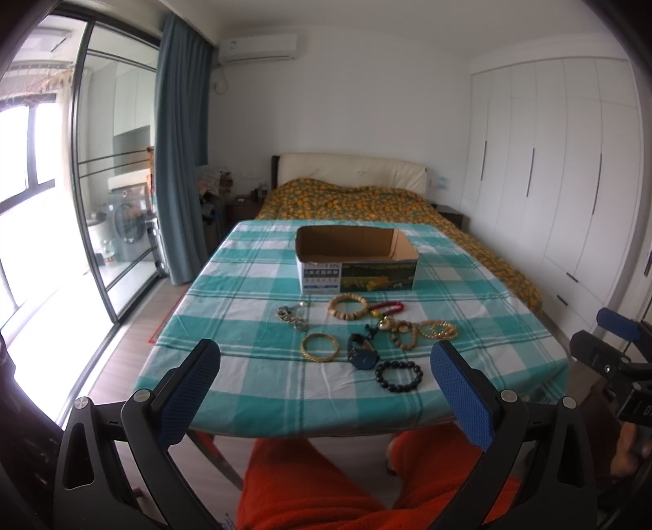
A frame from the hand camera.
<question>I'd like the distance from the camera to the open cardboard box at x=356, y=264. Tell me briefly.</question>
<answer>Maybe 1.8 feet.</answer>
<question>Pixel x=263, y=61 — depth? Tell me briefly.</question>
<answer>Approximately 6.5 feet.</answer>
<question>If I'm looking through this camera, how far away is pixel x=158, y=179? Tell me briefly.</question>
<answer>Around 5.0 feet.</answer>
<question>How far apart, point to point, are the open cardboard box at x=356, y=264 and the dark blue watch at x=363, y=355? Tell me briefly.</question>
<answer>I get 0.7 feet.</answer>
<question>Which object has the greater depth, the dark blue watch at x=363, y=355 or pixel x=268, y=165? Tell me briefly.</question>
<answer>I think pixel x=268, y=165.</answer>
